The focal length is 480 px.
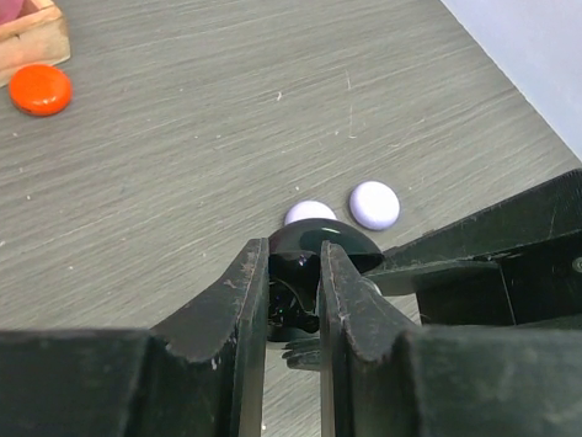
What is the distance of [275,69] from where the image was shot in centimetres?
52.4

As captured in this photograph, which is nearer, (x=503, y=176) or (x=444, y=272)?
(x=444, y=272)

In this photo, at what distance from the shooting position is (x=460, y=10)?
69.7cm

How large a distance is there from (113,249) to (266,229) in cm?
12.9

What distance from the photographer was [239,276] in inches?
4.45

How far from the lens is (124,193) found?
411 mm

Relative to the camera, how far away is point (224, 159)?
0.454m

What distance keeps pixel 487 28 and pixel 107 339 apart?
2.479ft

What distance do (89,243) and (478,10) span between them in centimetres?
60.9

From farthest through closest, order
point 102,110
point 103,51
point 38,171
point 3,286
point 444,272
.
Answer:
point 103,51, point 102,110, point 38,171, point 3,286, point 444,272

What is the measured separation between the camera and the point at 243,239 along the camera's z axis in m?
0.423

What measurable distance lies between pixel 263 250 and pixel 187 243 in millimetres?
283

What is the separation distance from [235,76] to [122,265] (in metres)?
0.234

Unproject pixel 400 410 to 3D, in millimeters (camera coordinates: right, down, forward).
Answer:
(10, 17, 44)

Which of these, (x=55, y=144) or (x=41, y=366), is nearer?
(x=41, y=366)

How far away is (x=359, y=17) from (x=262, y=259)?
1.830 feet

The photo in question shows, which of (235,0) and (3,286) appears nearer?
(3,286)

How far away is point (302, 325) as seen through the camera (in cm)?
16.0

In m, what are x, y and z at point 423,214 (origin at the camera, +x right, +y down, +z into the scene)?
(0.136, -0.004, 0.492)

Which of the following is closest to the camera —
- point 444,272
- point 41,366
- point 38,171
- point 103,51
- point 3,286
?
point 41,366

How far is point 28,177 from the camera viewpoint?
0.393 m

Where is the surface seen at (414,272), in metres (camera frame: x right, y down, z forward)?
(0.046, 0.020, 0.182)

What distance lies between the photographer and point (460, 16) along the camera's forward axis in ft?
2.292
